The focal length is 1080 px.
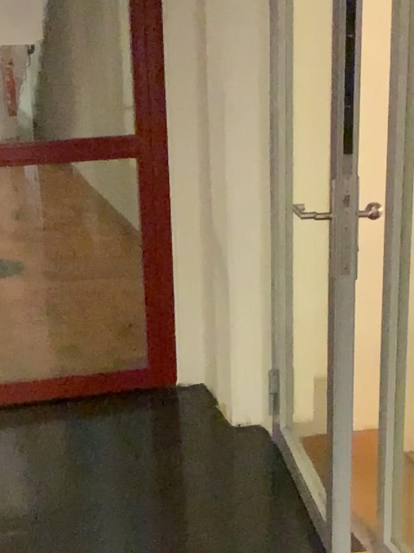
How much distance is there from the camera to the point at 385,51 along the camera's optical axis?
2873mm

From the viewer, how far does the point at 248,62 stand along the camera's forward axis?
398 centimetres

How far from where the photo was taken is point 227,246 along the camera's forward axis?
4.30 meters

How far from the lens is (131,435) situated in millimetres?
4230

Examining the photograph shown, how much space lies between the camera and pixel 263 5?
12.3 ft

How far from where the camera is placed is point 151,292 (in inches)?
181

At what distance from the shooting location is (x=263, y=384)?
4.17 meters

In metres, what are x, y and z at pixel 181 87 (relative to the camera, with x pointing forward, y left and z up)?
(4.42, 0.10, 0.75)

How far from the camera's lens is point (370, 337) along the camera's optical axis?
119 inches

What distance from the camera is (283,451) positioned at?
399 centimetres
